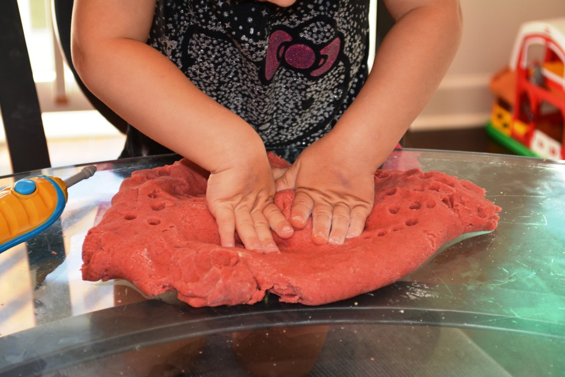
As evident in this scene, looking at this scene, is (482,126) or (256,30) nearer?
(256,30)

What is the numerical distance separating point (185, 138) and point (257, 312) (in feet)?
0.72

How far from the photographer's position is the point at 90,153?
6.88 feet

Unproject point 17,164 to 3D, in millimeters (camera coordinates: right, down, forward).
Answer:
(-407, -36, 898)

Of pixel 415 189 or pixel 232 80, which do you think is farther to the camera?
pixel 232 80

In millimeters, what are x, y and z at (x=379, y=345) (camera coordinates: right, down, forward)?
(80, 130, 486)

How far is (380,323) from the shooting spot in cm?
51

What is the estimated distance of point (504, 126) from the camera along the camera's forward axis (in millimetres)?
2230

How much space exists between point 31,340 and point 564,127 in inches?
72.6

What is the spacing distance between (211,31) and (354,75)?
231 millimetres

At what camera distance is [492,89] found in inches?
89.0

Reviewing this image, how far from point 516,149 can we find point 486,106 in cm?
41

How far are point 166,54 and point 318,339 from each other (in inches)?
17.9

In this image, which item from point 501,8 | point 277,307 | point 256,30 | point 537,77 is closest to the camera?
point 277,307

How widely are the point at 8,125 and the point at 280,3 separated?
50cm

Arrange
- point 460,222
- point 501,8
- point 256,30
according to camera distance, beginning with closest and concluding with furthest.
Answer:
point 460,222 → point 256,30 → point 501,8

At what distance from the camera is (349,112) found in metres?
0.70

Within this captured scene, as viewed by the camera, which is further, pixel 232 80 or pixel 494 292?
pixel 232 80

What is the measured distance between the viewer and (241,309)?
0.52 metres

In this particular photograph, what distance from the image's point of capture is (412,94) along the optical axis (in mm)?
697

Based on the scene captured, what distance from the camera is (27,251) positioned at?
613 mm

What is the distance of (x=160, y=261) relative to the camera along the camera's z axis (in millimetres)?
541

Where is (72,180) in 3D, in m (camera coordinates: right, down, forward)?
(-0.26, -0.01, 0.71)
